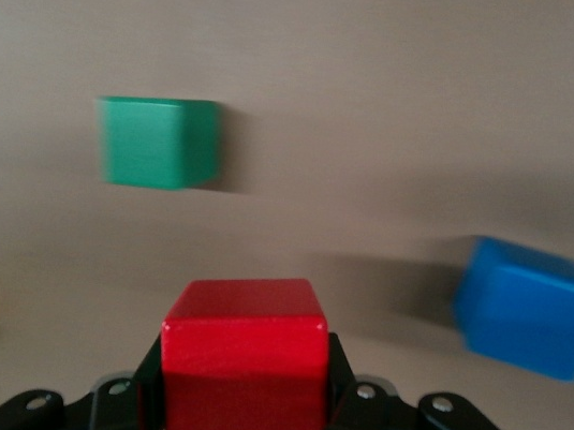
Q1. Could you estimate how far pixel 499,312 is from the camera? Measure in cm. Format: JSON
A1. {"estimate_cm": 20.2}

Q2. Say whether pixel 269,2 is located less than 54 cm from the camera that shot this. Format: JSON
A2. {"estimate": true}

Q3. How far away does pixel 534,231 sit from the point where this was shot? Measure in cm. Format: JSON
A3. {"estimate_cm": 23.2}

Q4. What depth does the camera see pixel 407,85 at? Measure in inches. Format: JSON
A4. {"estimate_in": 9.1}

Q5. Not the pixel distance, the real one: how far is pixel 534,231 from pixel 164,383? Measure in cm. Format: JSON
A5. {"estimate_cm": 20.8}

